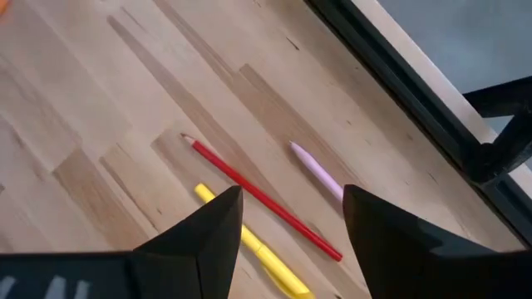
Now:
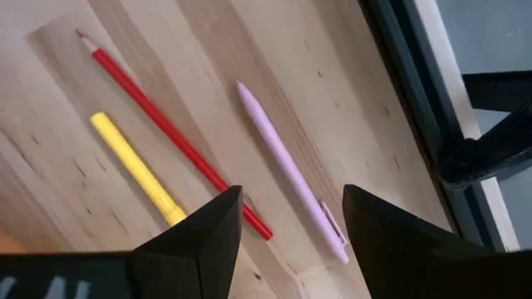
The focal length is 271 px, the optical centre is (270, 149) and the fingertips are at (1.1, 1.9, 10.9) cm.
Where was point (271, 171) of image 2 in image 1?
[329, 203]
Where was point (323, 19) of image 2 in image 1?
[340, 83]
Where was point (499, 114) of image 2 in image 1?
[507, 118]
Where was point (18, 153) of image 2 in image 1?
[150, 223]
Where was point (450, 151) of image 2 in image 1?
[470, 158]
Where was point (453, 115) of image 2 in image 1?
[464, 128]
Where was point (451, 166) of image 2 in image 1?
[475, 168]
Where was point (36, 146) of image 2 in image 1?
[160, 216]
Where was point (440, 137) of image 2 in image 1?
[459, 148]
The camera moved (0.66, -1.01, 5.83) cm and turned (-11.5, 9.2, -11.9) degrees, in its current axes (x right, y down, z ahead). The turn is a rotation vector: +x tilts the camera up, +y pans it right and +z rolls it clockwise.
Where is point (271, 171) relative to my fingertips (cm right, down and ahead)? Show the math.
Match in image 1: (329, 203)
Lens distortion: small
With the camera's turn undone = (329, 203) rotated by (11.5, -9.2, 11.9) degrees = (278, 154)
Disparity in y = 154 - 171 = -17 px
Pixels from centre = 154 - 149 = 5 px
Depth = (focal length · move down - pixels from centre · move ahead) / disparity = (271 · (-1.01) - 5 · 5.83) / (-17) = (-273.71 - 29.15) / (-17) = -302.86 / (-17) = 17.8 cm
Right of the camera = (x - centre x) · depth / focal length = (271 - 270) · 17.8 / 271 = 0.1 cm
Down from the camera = (y - centre y) · depth / focal length = (171 - 149) · 17.8 / 271 = 1.4 cm
Offset = (right, down, depth) - fingertips = (0.1, 1.4, 17.8) - (1.1, 1.9, 10.9) = (-1.0, -0.5, 6.9) cm
Between the fingers? no
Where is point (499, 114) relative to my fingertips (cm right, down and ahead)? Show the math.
Match in image 1: (507, 118)
Lens distortion: small
With the camera's turn undone = (507, 118) rotated by (11.5, -9.2, 11.9) degrees = (450, 110)
Disparity in x = 450 - 499 = -49 px
Pixels from centre = 450 - 270 = 180 px
Depth = (focal length · move right - pixels from centre · move ahead) / disparity = (271 · 0.66 - 180 · 5.83) / (-49) = (178.86 - 1049.4) / (-49) = -870.54 / (-49) = 17.8 cm
Right of the camera ≈ 15.3 cm
Down from the camera ≈ -2.4 cm
Offset = (right, down, depth) - fingertips = (15.3, -2.4, 17.8) - (1.1, 1.9, 10.9) = (14.2, -4.3, 6.9) cm
Between the fingers? no
